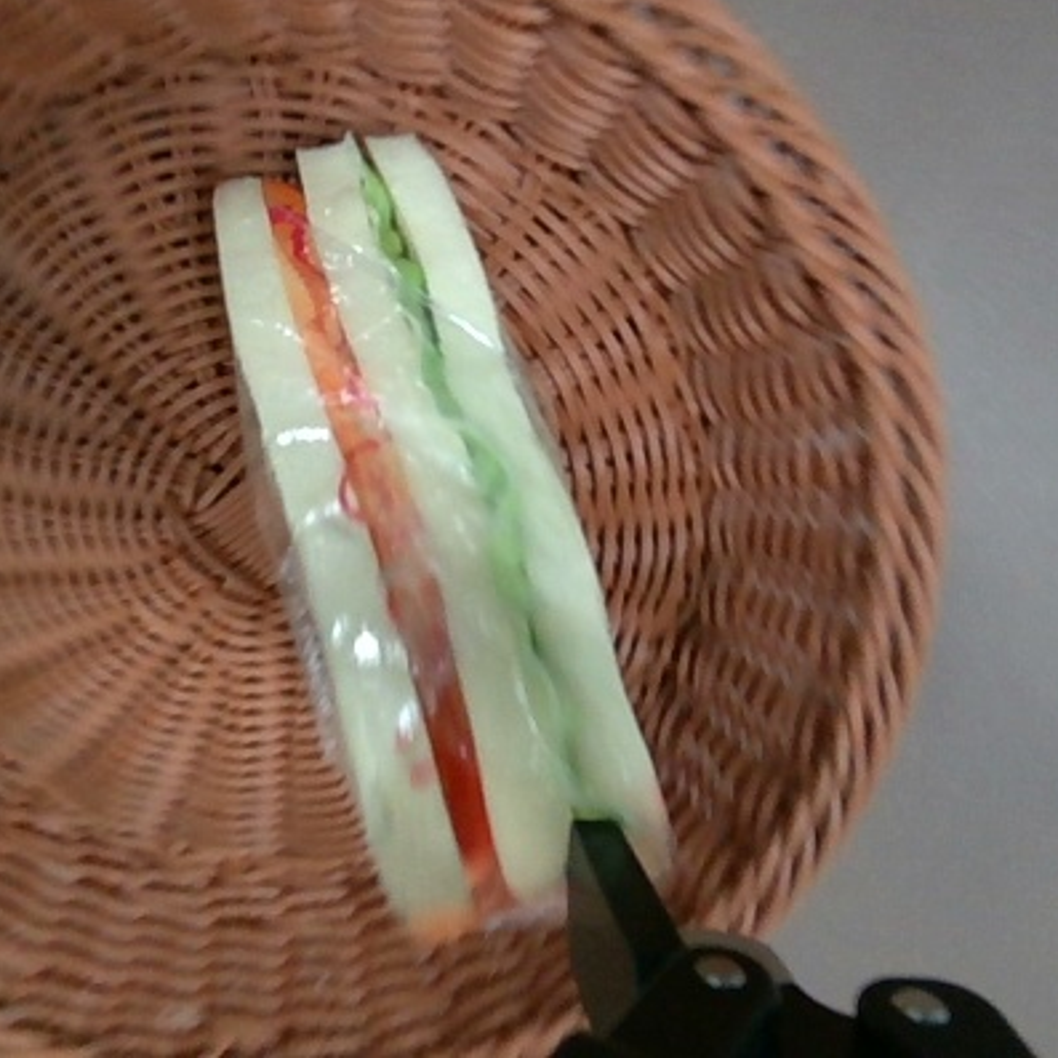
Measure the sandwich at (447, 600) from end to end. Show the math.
Actual span ≈ 14.4 cm
Opposite edges: (317, 150), (538, 913)
Apparent span = sqrt((538 - 317)^2 + (913 - 150)^2) = 794 px
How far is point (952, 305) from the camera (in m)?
0.258
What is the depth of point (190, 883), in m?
0.271
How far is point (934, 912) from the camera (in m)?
0.299
